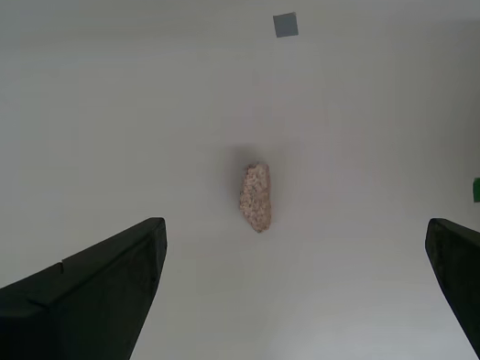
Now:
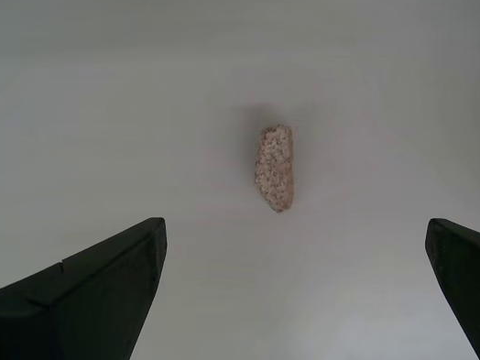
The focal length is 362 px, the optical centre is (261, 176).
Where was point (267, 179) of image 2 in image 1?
[249, 205]
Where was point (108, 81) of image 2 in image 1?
[117, 125]
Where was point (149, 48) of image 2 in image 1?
[152, 99]
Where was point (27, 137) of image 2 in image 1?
[47, 173]
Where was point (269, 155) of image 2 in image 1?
[251, 186]
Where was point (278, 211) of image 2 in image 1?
[259, 231]
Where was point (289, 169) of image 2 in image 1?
[266, 197]
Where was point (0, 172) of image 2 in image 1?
[22, 202]
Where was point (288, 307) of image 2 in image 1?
[268, 313]
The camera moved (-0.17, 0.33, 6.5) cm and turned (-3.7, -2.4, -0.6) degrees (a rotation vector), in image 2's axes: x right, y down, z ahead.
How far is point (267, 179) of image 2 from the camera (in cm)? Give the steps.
Match in image 1: (249, 205)
Lens distortion: small
Corrected for the turn = (249, 205) rotated by (3.7, 2.4, 0.6) degrees = (264, 182)
Disparity in x = 264 − 267 = -3 px, too small to triangulate
Depth by eye ≈ 26.2 cm
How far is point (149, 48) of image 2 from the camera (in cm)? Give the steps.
Match in image 1: (152, 99)
Lens distortion: small
Corrected for the turn = (152, 99) rotated by (3.7, 2.4, 0.6) degrees = (168, 74)
Disparity in y = 74 − 48 = 26 px
Pixels from centre = 74 − 176 = -102 px
Depth = (focal length × move down − pixels from centre × move ahead) / disparity = (362 × 0.33 − (-102) × 6.5) / 26 = (119.46 − (-663)) / 26 = 782.46 / 26 = 30.1 cm
